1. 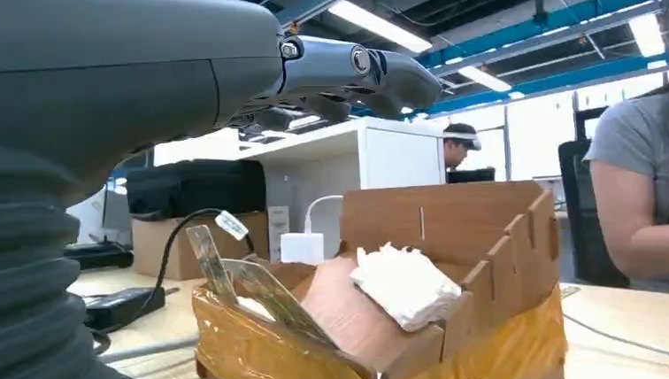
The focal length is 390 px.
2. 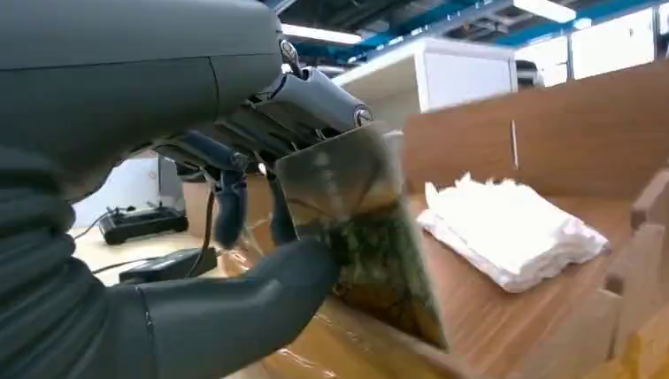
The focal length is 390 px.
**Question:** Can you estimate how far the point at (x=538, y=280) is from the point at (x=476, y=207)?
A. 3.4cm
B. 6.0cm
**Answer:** B

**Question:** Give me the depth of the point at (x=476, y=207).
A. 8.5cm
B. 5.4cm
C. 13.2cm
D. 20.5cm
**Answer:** D

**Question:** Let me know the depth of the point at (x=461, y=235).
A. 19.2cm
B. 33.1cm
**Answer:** A

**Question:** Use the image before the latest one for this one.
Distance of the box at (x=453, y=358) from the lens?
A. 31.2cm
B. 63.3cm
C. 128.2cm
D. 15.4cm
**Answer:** D

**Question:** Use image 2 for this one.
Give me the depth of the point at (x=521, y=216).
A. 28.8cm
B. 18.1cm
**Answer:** B

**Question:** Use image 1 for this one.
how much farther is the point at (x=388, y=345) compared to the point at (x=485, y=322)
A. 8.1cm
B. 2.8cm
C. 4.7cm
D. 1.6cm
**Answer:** C

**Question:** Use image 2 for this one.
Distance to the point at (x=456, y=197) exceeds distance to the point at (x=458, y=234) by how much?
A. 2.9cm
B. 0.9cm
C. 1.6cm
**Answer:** A

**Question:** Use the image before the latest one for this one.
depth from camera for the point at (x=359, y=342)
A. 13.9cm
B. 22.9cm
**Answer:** B

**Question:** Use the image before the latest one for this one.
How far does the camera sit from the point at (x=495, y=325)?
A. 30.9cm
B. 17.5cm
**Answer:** B

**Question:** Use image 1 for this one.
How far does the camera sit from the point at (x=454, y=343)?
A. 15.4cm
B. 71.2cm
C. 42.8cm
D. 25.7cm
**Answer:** A

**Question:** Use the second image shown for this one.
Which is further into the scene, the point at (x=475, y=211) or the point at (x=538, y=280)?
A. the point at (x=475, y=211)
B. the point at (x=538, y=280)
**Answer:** A

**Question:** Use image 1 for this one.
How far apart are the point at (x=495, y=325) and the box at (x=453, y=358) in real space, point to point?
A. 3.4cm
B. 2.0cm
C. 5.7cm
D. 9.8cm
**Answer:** A

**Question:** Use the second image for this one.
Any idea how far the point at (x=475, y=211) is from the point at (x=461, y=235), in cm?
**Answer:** 1.9cm

